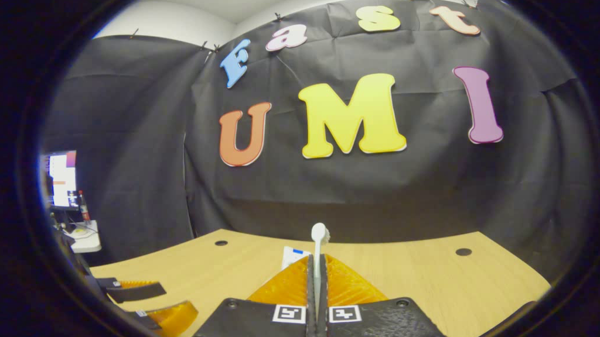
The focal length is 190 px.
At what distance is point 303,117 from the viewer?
2.231 feet

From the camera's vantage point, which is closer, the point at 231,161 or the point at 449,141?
the point at 449,141

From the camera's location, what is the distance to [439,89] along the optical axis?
0.435m

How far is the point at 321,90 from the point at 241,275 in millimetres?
739

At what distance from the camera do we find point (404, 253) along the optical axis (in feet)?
1.535

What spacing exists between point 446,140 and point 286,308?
0.603 meters

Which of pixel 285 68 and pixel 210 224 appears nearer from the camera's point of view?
pixel 285 68

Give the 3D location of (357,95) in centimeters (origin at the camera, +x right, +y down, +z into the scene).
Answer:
(19.0, -28.8, 57.8)

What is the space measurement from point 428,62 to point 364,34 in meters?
0.316

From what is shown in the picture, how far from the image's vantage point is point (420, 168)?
1.584 ft

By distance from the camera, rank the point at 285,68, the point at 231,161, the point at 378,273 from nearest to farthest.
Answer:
the point at 378,273
the point at 285,68
the point at 231,161

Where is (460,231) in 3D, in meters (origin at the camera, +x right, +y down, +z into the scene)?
(0.553, 0.252, 0.442)

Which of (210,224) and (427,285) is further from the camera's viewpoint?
(210,224)

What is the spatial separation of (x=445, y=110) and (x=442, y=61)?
9.78 inches

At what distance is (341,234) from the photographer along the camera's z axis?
0.622m

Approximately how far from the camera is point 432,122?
0.455 meters

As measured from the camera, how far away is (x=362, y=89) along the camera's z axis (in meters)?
0.569

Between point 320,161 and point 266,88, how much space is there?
1.557 ft

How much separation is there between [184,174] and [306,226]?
780mm

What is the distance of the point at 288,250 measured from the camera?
0.523m

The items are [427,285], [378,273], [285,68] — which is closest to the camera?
[427,285]

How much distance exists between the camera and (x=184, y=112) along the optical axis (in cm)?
95.8

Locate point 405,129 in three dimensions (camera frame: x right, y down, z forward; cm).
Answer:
(32.1, -14.1, 50.3)
